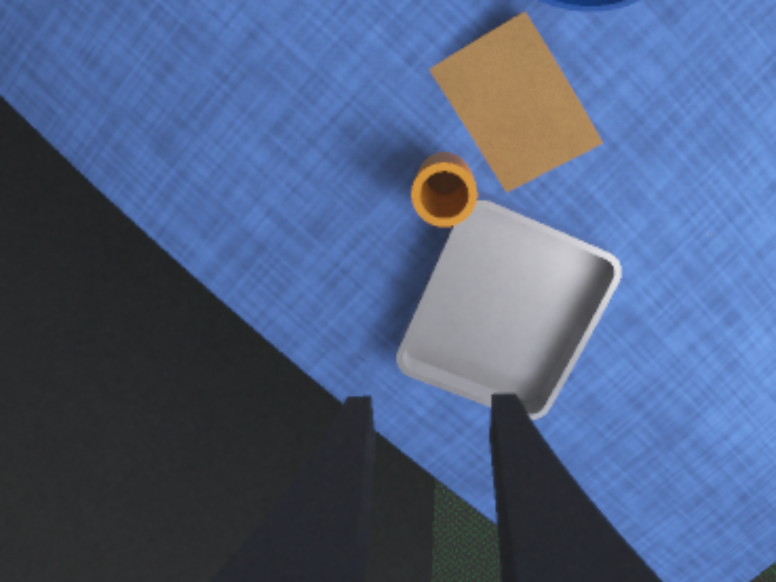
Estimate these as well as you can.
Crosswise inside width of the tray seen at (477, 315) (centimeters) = 9.1
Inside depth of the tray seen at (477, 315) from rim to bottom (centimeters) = 1.7
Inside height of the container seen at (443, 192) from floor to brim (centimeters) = 4.6
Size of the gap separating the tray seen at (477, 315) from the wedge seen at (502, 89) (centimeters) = 0.4
